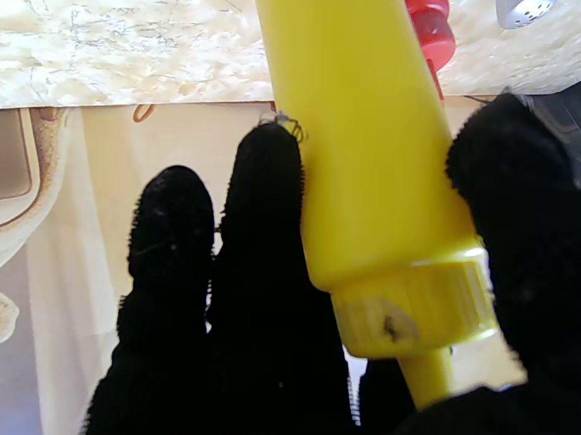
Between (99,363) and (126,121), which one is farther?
(126,121)

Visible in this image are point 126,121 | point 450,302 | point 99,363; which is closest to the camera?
point 450,302

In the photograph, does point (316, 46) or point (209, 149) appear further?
point (209, 149)

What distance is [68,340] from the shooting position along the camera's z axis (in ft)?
0.905

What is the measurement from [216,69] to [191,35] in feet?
0.184

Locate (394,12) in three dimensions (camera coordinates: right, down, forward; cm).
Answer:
(3.3, -6.4, 10.5)

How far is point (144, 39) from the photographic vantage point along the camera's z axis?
0.287 m

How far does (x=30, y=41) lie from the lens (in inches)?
10.25

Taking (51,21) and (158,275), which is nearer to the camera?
(158,275)

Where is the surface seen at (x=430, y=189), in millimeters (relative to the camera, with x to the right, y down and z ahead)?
(35, -7, 83)

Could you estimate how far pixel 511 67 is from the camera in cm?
54.8

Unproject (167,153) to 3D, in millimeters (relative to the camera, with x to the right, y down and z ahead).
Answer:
(-126, -67, 370)

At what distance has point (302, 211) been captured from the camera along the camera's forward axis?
96 mm

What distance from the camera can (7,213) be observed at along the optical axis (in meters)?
0.291

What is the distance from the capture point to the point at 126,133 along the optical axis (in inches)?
14.23

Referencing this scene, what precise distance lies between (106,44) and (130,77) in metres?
0.047

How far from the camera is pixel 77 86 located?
0.323 metres

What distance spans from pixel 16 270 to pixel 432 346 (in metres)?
0.315

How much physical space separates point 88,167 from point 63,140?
3.3 centimetres

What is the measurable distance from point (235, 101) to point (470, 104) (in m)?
0.449

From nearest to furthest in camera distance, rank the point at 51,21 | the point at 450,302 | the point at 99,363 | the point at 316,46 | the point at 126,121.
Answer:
the point at 450,302
the point at 316,46
the point at 51,21
the point at 99,363
the point at 126,121

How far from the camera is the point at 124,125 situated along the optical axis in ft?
1.192

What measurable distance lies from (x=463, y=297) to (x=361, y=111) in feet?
0.179
